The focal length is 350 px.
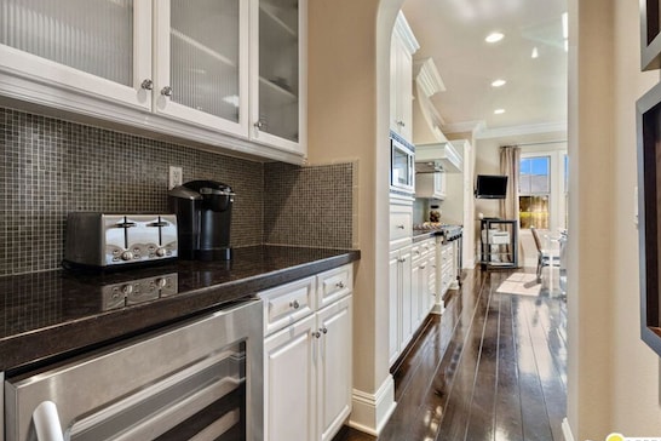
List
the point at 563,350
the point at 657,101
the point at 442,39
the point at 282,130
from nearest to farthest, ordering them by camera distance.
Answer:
the point at 657,101, the point at 282,130, the point at 563,350, the point at 442,39

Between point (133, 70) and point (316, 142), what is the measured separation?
1007 millimetres

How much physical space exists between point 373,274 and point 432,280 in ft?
7.02

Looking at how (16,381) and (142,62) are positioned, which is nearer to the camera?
(16,381)

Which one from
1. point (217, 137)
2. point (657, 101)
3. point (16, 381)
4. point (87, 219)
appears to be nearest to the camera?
point (16, 381)

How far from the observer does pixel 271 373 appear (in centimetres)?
114

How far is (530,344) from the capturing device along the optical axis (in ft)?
9.94

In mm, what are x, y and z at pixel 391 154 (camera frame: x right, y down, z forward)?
(380, -419, 2231)

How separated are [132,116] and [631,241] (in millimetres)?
1689

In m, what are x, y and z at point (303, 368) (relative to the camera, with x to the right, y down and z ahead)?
(-0.11, 0.56, 1.33)

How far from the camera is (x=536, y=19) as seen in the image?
3336mm

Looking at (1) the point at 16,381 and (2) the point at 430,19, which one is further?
(2) the point at 430,19

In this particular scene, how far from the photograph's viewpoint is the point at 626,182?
4.12ft

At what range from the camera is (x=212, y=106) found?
1.36 meters

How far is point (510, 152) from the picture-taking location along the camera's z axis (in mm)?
7777

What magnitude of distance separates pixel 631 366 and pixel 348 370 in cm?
107

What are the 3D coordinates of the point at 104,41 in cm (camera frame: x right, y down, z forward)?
(-69, -54, 101)

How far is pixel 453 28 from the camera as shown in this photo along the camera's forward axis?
3442 mm

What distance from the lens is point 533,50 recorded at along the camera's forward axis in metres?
3.97

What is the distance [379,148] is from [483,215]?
6.96 metres

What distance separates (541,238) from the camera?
7.42 metres

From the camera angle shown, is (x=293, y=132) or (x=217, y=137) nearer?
(x=217, y=137)

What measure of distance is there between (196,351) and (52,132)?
909mm
